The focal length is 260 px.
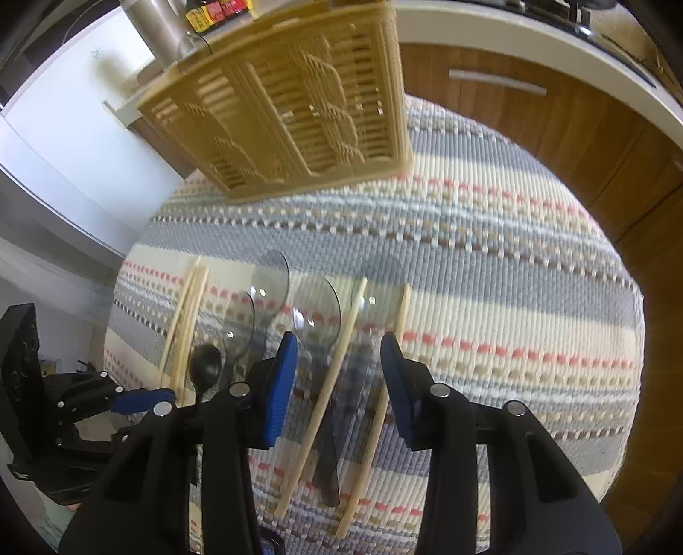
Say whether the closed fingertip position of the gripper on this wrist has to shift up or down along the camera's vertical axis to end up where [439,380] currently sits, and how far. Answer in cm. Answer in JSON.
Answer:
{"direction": "down", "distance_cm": 2.9}

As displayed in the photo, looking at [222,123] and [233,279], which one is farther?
[233,279]

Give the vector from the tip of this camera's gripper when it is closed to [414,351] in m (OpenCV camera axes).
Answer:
(0.047, 0.011, 0.033)

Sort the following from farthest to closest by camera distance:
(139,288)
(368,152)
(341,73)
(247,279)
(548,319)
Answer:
(139,288) → (247,279) → (368,152) → (548,319) → (341,73)

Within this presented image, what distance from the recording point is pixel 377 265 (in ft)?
0.62

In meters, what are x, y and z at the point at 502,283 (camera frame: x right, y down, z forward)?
(0.114, 0.004, 0.161)

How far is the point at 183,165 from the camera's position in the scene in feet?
1.73

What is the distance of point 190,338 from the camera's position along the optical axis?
0.21 meters

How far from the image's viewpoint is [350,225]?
0.20 metres

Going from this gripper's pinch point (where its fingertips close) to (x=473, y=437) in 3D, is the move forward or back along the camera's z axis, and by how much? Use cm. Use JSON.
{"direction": "back", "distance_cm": 7.5}

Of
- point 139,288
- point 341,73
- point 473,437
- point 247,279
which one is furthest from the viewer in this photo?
point 139,288

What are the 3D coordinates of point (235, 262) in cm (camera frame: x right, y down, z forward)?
(-9.3, -1.3, 22.1)

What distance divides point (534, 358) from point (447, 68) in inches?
13.32

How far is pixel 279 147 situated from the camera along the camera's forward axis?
174mm

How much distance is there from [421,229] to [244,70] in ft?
0.54

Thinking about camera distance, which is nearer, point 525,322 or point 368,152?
point 525,322

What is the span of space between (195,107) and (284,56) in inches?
2.83

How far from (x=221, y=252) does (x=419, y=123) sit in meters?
0.23

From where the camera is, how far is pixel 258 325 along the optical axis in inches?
7.69

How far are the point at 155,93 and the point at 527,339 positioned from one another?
0.30 m

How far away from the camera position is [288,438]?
16.1cm

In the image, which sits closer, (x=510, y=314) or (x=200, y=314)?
(x=510, y=314)

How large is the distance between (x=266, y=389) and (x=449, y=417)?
58mm

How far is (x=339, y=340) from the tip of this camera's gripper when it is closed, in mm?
48

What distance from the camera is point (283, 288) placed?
201mm

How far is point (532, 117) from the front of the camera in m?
0.26

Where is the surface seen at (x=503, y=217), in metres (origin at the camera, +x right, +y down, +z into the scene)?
(0.128, -0.047, 0.174)
